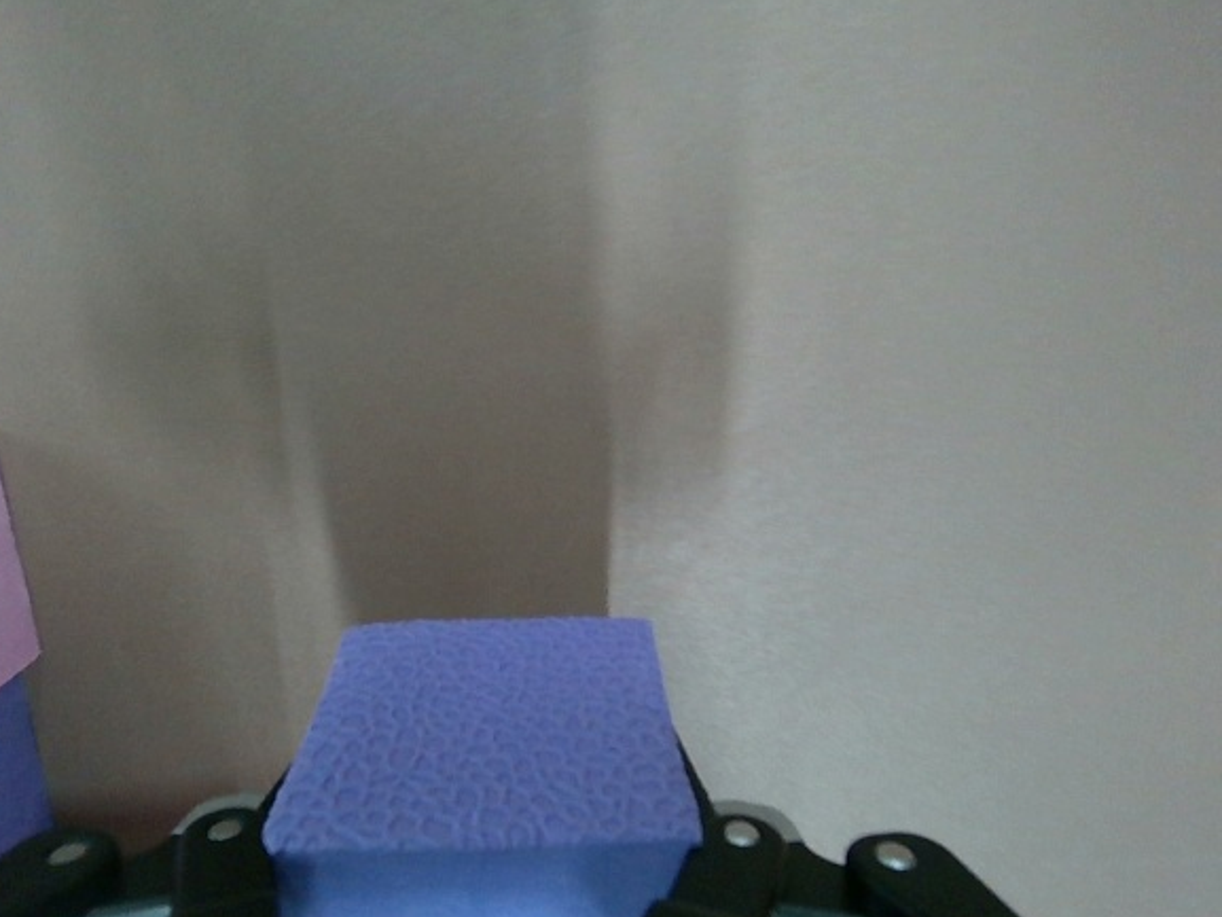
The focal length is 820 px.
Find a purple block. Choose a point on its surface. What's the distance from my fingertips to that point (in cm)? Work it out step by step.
Where the fingertips would meet: at (499, 785), depth ≈ 16.4 cm
Purple block: at (486, 810), depth ≈ 10.9 cm
Forward = object depth − fingertip depth = 10.9 − 16.4 = -5.5 cm
Right of the fingertips ≈ 0.2 cm
Down from the fingertips ≈ -1.8 cm
Total distance = √(forward² + right² + down²) = √((-5.5)² + 0.2² + (-1.8)²) = 5.8 cm
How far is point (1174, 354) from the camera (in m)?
0.18
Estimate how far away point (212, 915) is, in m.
0.09
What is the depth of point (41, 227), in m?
0.18
